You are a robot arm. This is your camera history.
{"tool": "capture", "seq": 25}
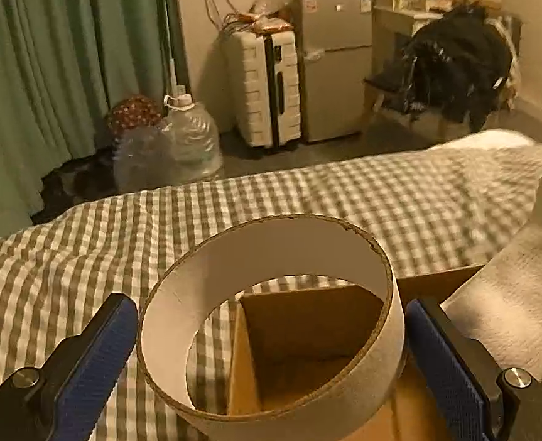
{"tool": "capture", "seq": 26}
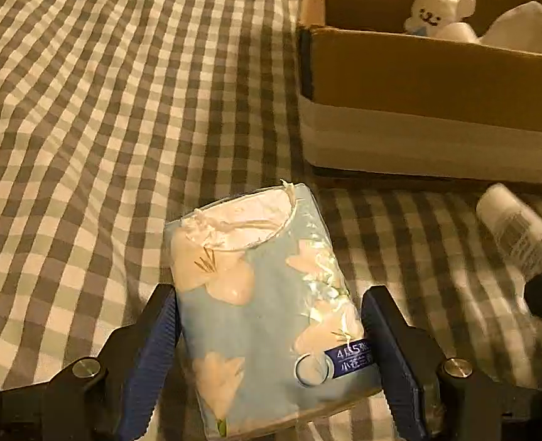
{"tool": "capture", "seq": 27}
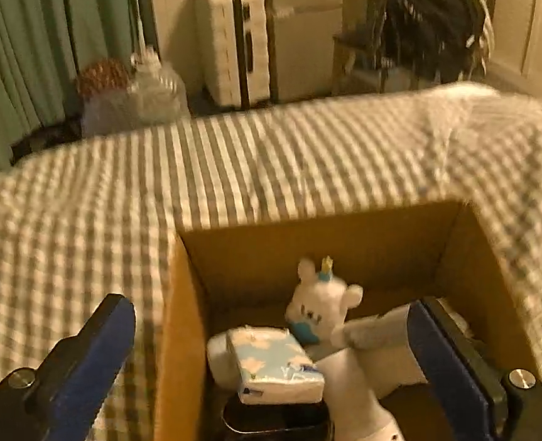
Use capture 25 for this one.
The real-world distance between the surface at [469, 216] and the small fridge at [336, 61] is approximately 1.62 m.
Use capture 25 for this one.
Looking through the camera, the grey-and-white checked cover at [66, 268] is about 0.36 m away.
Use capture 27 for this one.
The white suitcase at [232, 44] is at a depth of 1.66 m.
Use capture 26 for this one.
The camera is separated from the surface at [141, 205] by 0.21 m.
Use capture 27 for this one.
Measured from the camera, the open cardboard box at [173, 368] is 0.21 m away.
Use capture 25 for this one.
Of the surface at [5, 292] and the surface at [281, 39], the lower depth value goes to the surface at [5, 292].
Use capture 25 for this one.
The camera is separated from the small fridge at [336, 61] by 1.83 m.
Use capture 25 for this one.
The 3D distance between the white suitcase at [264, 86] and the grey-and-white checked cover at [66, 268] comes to 1.57 m.
